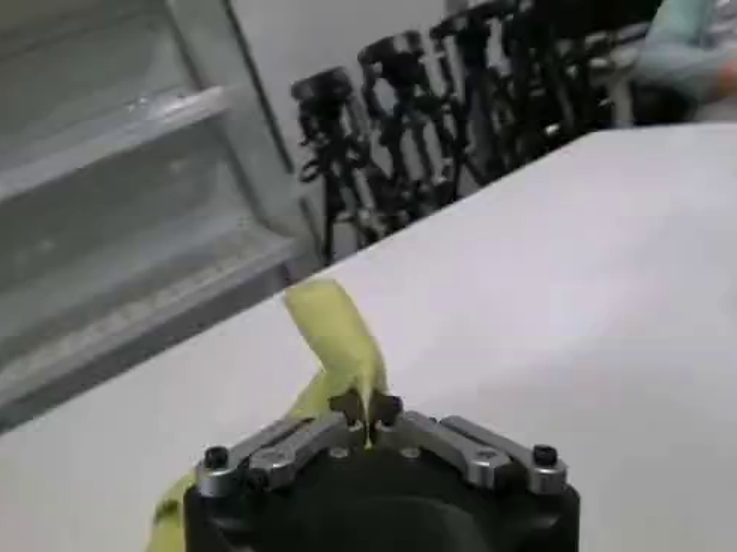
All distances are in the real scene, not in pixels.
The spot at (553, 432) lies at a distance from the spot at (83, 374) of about 134 cm.
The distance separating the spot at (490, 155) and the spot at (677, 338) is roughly 138 cm.
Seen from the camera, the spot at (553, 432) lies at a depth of 32 cm.
